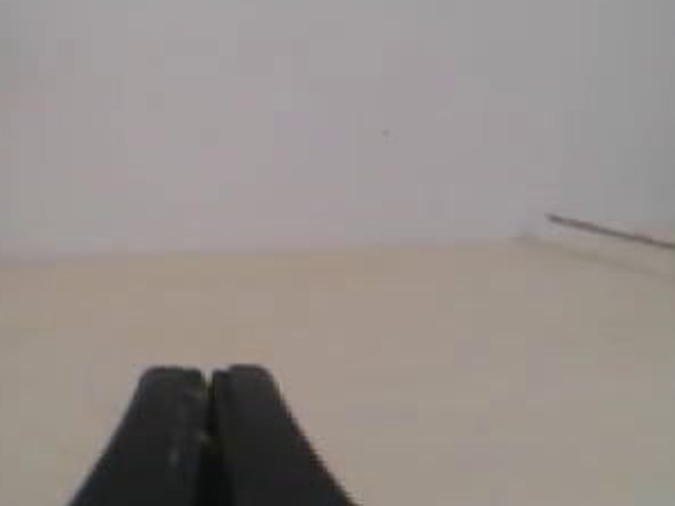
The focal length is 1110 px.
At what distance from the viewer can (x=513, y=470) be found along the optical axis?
51.4 cm

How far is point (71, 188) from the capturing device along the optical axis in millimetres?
661

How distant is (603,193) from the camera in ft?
2.330

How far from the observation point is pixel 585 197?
27.97 inches

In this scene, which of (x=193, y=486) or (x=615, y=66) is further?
(x=615, y=66)

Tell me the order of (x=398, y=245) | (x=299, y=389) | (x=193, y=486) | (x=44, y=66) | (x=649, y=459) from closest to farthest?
(x=193, y=486) < (x=649, y=459) < (x=299, y=389) < (x=44, y=66) < (x=398, y=245)

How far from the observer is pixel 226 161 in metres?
0.665

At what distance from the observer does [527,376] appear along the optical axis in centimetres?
58.4

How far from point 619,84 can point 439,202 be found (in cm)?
12.5

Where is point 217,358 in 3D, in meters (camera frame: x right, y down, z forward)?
(-0.063, 0.055, 0.591)

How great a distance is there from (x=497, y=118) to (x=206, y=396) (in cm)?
58.1

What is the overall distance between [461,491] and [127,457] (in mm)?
418

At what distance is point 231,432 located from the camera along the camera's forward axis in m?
0.101

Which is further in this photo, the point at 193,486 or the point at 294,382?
the point at 294,382

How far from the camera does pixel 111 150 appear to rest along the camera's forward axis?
650mm

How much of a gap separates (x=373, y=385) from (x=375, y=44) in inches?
7.69

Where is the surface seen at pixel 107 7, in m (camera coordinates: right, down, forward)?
(-0.128, -0.136, 0.603)

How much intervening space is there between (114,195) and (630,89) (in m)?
0.312

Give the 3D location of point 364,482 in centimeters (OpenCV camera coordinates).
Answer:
(1.1, 9.9, 50.3)

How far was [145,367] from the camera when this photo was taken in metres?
0.581

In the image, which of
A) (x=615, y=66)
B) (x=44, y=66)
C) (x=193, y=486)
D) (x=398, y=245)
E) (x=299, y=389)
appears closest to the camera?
(x=193, y=486)

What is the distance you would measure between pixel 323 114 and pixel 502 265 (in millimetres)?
143

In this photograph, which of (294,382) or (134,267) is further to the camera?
(134,267)
